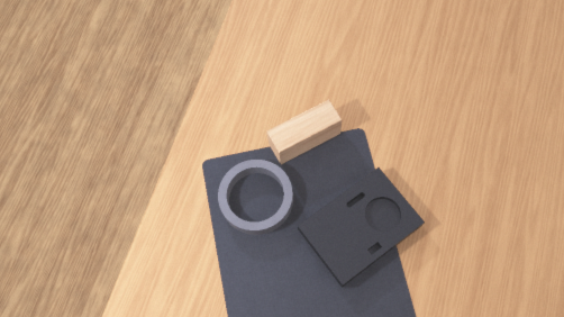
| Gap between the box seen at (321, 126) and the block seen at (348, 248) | 76 mm |
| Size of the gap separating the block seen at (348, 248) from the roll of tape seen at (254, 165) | 21 mm |
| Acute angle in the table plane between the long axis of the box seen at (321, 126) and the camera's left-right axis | 28 degrees |
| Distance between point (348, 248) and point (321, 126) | 166 mm |
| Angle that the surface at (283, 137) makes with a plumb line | 90 degrees |
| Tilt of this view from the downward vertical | 21 degrees |
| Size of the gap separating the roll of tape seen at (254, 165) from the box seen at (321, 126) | 10 mm |
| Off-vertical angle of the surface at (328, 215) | 90 degrees |
